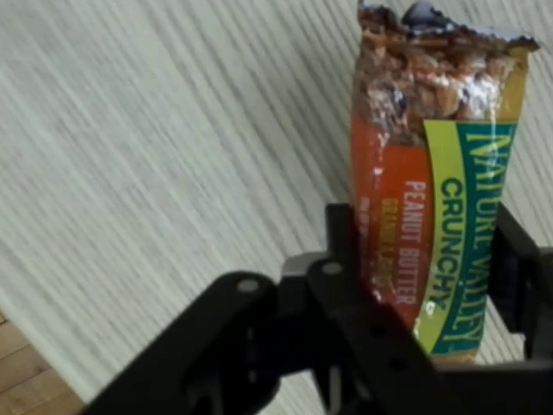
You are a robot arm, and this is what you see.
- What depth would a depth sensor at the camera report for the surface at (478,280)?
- Approximately 144 mm.
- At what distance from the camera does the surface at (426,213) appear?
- Approximately 137 mm.
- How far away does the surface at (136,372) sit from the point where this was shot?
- Approximately 98 mm.
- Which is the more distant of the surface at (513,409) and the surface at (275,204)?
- The surface at (275,204).
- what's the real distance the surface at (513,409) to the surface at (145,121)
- Approximately 140 mm.
